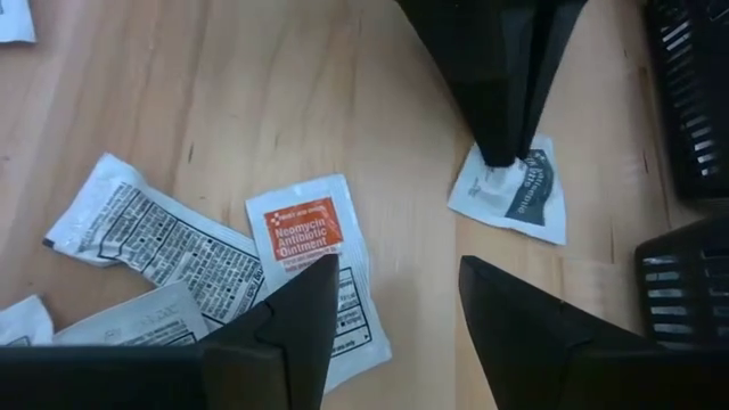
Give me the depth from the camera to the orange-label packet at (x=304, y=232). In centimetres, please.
Around 11.5 centimetres
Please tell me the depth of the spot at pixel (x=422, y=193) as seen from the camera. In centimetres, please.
Around 13.7 centimetres
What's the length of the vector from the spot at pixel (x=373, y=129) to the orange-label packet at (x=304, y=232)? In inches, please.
Around 1.9 inches
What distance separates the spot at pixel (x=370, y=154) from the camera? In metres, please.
Around 0.133 metres
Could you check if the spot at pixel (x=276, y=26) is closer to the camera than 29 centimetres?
Yes
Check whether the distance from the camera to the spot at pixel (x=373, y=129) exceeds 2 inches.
Yes
